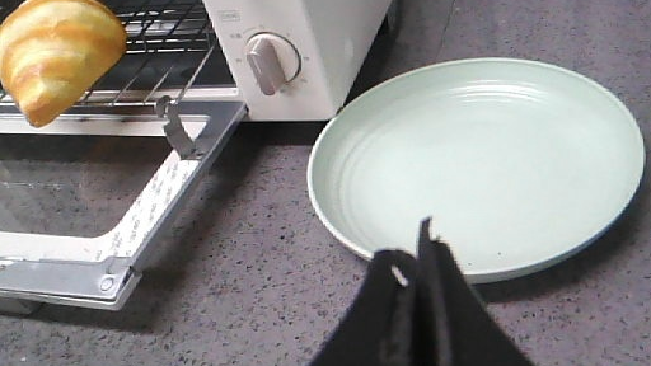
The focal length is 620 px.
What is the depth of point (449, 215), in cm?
36.1
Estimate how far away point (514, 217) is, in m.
0.351
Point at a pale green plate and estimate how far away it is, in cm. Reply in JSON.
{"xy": [481, 164], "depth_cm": 39.1}
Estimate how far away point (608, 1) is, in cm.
54.1
